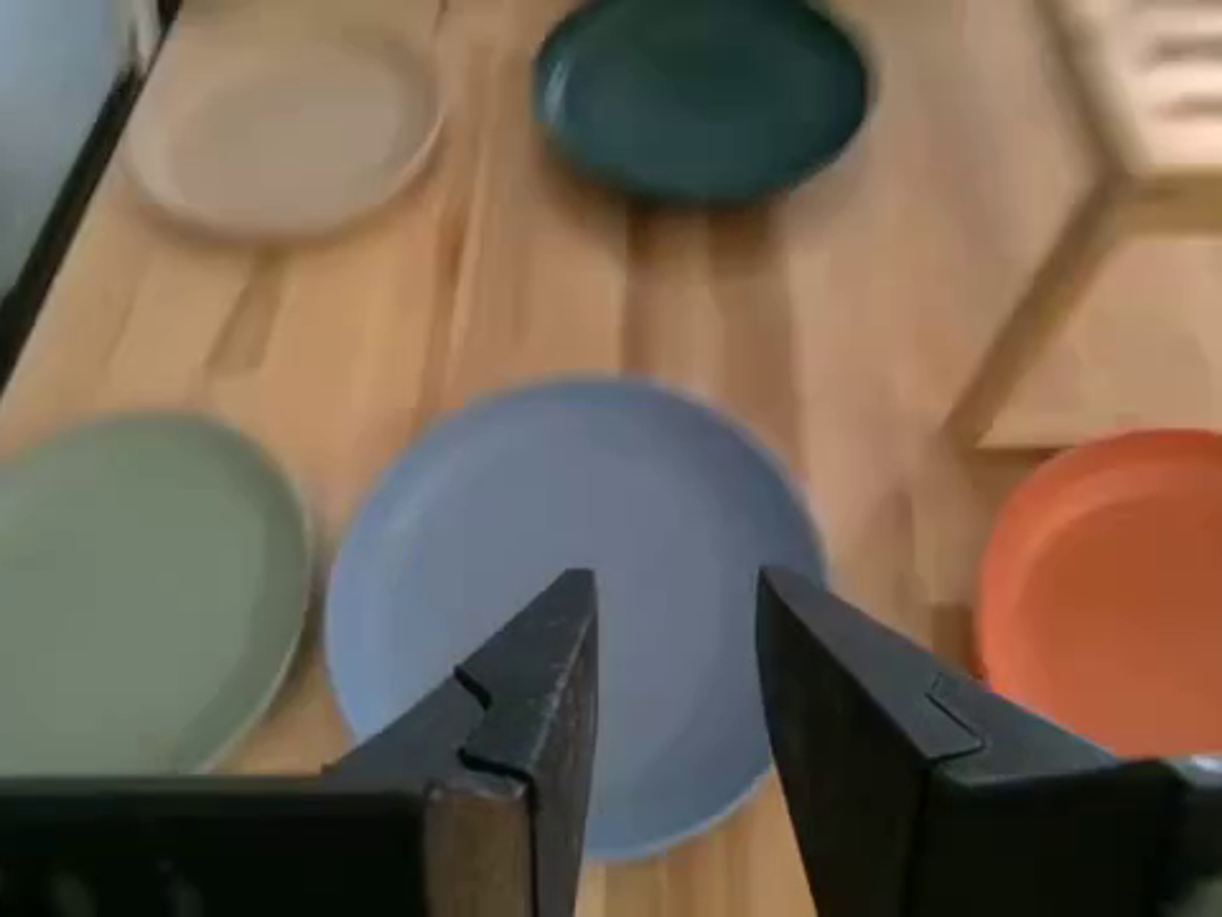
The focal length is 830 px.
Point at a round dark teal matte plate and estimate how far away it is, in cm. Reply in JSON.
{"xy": [701, 92], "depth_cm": 50.3}
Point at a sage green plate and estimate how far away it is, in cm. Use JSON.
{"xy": [90, 610], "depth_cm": 35.8}
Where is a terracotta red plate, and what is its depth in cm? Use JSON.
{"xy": [1187, 615], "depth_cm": 33.4}
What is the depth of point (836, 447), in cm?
38.5
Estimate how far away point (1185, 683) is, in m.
0.326
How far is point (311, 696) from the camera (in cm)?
33.9
